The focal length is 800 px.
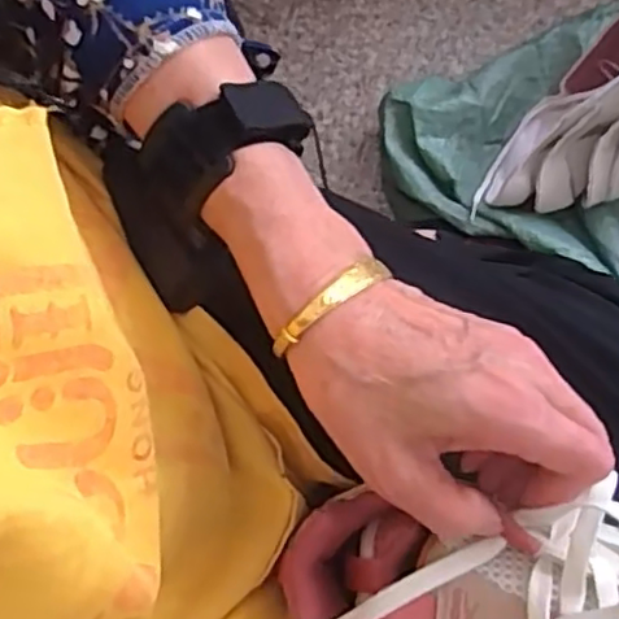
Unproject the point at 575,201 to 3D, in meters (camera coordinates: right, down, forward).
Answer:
(0.266, -0.107, 0.769)

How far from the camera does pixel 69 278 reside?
0.877ft

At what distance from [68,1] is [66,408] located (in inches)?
6.01

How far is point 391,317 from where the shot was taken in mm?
296

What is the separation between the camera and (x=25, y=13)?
0.327 m

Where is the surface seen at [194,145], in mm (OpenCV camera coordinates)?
(-41, -60, 302)

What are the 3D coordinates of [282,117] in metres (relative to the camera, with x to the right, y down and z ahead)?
(-0.009, -0.072, 0.306)

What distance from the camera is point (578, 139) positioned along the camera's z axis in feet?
2.360

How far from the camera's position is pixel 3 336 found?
0.823ft

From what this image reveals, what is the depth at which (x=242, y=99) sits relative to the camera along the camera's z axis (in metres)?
0.304

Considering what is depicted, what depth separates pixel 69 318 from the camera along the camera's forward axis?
0.265m

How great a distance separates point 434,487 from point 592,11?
72.7cm

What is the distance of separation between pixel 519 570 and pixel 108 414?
0.579 ft

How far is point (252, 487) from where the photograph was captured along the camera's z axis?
0.361m

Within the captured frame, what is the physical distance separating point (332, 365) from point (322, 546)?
10.8 cm

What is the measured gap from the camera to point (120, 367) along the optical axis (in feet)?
0.920
